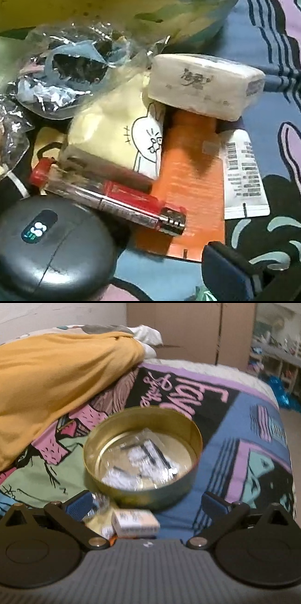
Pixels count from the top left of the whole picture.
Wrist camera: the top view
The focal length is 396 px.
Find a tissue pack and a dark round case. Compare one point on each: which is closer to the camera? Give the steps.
Tissue pack: pixel (205, 86), depth ≈ 20.5 cm
Dark round case: pixel (53, 262), depth ≈ 16.5 cm
Compare the depths: 16.5 < 20.5
Closer to the camera: dark round case
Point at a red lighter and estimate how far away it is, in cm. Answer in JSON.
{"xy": [111, 199], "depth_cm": 19.6}
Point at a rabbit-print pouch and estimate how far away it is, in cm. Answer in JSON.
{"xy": [124, 136], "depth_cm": 21.2}
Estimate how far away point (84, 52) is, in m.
0.20
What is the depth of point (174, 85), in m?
0.21
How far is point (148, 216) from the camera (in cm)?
19.5
